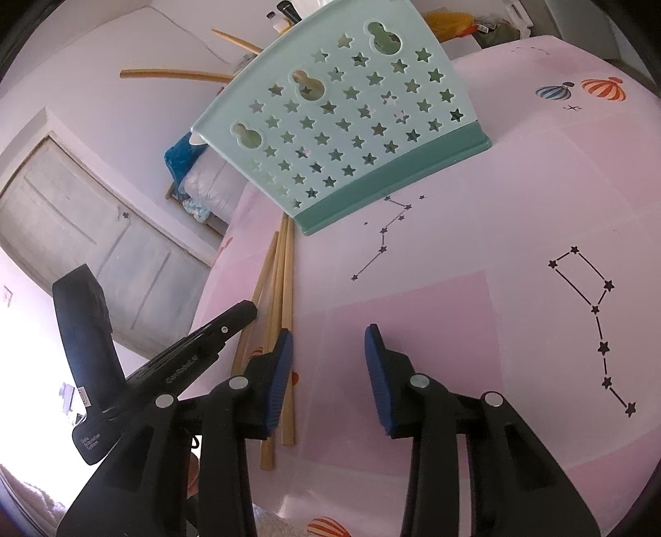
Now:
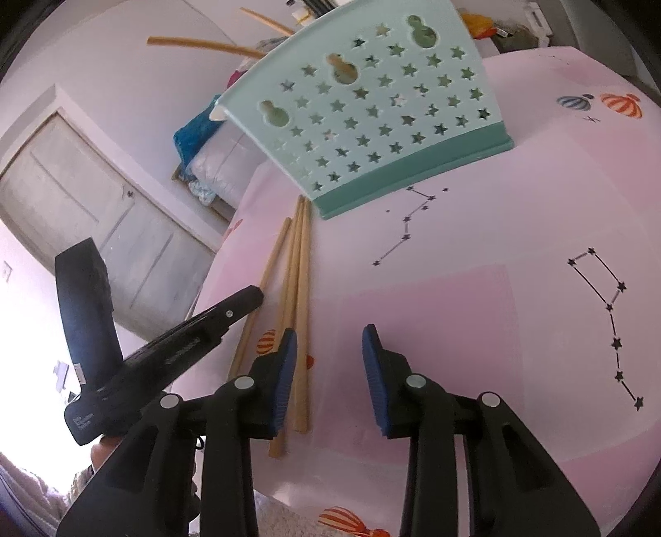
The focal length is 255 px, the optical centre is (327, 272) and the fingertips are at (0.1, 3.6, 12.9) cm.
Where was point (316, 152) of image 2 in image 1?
[291, 170]
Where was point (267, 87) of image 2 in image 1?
[238, 110]
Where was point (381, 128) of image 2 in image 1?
[353, 140]
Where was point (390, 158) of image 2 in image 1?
[365, 170]
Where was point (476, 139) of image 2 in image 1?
[452, 141]
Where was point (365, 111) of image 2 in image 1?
[335, 125]
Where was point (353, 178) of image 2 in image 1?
[330, 193]
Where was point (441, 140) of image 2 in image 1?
[415, 146]
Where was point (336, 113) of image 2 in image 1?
[306, 130]
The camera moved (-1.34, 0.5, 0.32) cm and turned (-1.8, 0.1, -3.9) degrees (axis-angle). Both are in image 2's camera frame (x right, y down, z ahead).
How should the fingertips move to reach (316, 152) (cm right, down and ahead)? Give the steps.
Match in image 1: (291, 170)
Lens distortion: small
Without the rotation = (291, 170) rotated by (1.8, -0.1, 3.9) degrees = (297, 158)
Parallax in x = 297 - 316 = -19 px
Pixels from centre = 297 - 327 = -30 px
Depth = (focal length * move right - pixels from centre * move ahead) / parallax = (255 * (-1.34) - (-30) * 0.32) / (-19) = (-341.7 - (-9.6)) / (-19) = -332.1 / (-19) = 17.5 cm
Right of the camera: about -0.8 cm
Down from the camera: about -9.0 cm
Offset = (right, down, depth) - fingertips = (-0.8, -9.0, 17.5) - (0.1, 3.6, 12.9) = (-0.9, -12.6, 4.6) cm
Between the fingers? no
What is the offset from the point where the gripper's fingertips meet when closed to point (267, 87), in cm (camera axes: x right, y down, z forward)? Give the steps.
Match in image 1: (238, 110)
Lens distortion: too large to triangulate
Estimated depth: about 13.5 cm
Right of the camera: about -4.0 cm
Down from the camera: about -12.5 cm
Offset = (right, down, depth) - fingertips = (-4.0, -12.5, 13.5) - (0.1, 3.6, 12.9) = (-4.1, -16.1, 0.6) cm
Between the fingers? no
